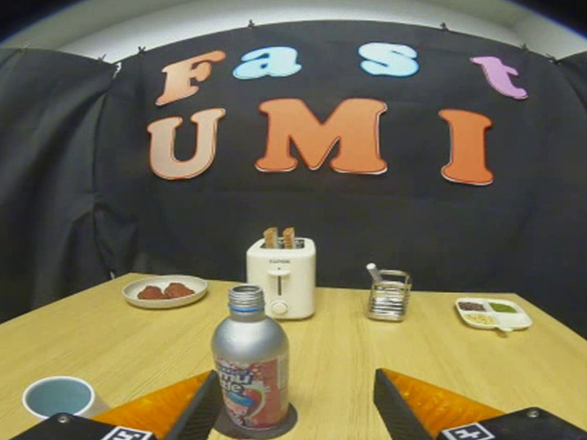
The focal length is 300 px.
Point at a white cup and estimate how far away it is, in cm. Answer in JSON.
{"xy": [54, 395], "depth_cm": 17.6}
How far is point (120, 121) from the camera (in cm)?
86.5
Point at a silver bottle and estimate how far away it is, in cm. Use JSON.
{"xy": [248, 344], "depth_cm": 24.5}
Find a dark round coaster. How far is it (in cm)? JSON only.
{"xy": [248, 434], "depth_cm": 27.7}
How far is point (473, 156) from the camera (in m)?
0.667
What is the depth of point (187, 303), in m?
0.678
